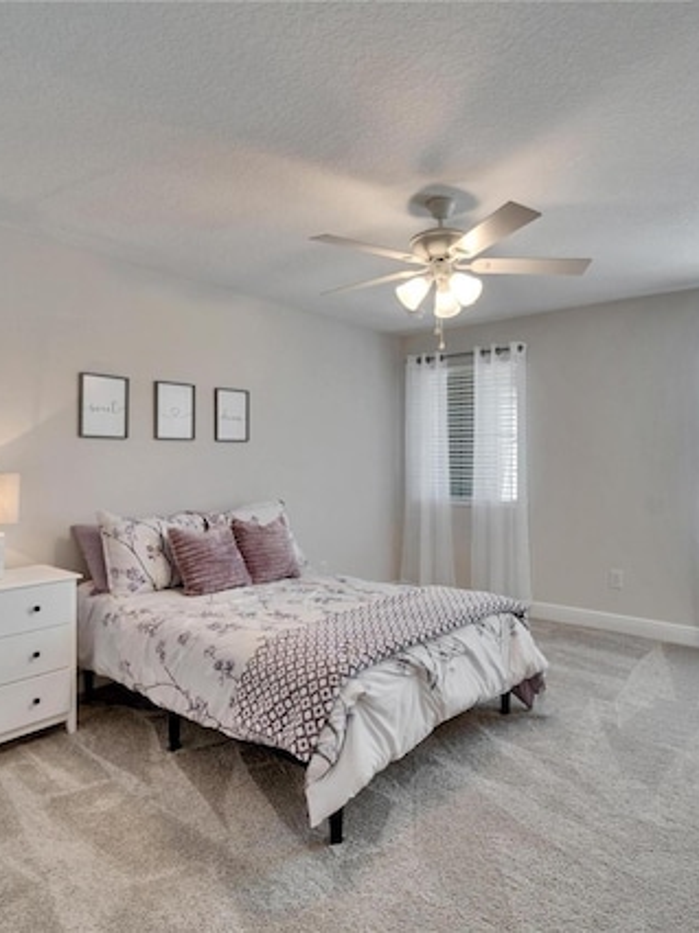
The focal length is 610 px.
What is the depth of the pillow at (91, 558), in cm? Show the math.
Edges: (84, 523), (95, 593)
Actual size ≈ 38.2 cm
Apparent size = √((95 - 84)² + (593 - 523)²) = 71 px
Distance = focal length × actual size / apparent size = 610 × 38.2 / 71 = 328.2 cm
